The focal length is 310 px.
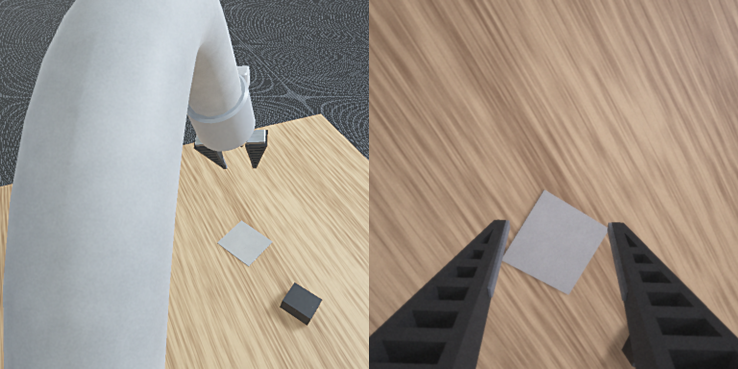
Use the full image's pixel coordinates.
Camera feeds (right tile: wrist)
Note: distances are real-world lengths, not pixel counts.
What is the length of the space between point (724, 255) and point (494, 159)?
22.7cm

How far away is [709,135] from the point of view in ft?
0.870

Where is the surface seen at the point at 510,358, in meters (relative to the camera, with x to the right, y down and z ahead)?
(-0.036, 0.145, 0.255)

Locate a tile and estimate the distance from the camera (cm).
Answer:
(555, 243), 24.7 cm

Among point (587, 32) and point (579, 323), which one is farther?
point (579, 323)

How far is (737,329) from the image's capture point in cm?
29.9

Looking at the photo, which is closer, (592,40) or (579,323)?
(592,40)

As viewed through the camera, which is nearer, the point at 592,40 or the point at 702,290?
the point at 592,40

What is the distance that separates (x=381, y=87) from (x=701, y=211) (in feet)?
0.895

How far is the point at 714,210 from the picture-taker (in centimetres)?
27.6

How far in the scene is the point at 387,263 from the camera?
0.738 ft

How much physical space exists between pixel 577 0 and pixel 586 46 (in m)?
0.033

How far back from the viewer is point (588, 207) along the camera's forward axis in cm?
25.1

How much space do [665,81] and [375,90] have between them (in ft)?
0.714

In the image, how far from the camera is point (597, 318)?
0.875ft

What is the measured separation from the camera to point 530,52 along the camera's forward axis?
0.741 feet

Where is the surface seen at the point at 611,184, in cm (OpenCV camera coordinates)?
(4.8, 0.0, 25.3)

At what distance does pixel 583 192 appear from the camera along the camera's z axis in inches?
9.79
